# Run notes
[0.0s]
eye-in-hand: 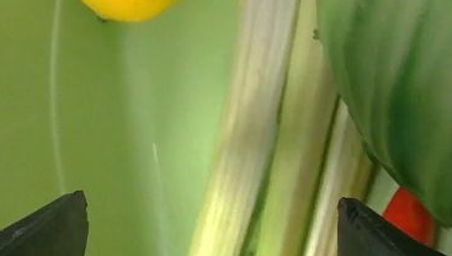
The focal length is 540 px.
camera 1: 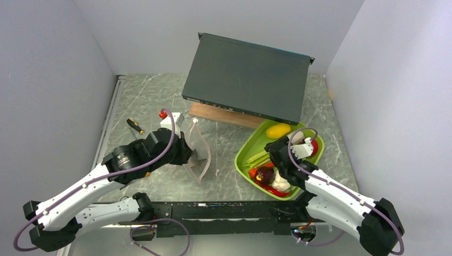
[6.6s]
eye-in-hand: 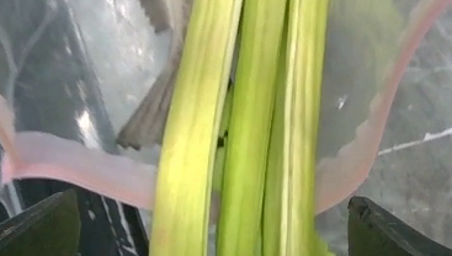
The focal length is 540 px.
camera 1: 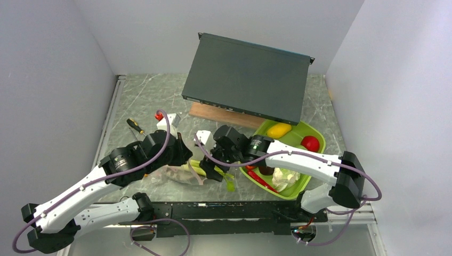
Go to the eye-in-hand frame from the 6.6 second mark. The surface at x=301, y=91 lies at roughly sixteen centimetres from the camera.
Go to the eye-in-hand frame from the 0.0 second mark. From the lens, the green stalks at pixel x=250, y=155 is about seventeen centimetres away.
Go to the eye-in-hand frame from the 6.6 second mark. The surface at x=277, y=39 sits sixteen centimetres from the camera.
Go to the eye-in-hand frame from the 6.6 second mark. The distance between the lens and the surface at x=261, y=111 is sixteen centimetres.
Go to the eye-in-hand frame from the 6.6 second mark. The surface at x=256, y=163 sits sixteen centimetres from the camera.
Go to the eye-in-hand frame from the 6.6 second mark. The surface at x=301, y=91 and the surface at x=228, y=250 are five centimetres apart.
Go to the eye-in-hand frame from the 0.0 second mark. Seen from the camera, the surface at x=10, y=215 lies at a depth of twenty centimetres.
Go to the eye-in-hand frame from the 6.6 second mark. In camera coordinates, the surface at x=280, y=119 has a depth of sixteen centimetres.
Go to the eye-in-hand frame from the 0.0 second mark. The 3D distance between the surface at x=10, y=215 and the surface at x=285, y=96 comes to twelve centimetres.
